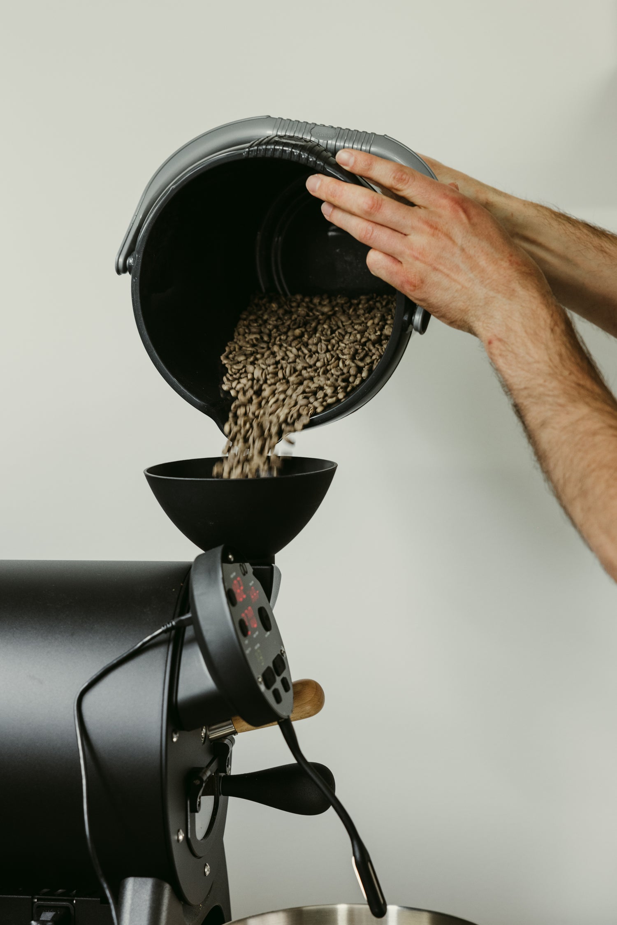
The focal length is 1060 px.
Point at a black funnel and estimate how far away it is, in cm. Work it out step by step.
Position in the image: (242, 502)
Opposite edges: (158, 502), (319, 504)
Span in pixels = √((319 - 158)² + (504 - 502)²) = 161 px
Real span ≈ 12.0 cm
Depth = focal length × real span / span in pixels = 1060 × 12.0 / 161 = 79.0 cm
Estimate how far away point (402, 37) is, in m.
1.136
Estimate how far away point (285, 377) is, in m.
0.931
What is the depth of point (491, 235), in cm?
84.8
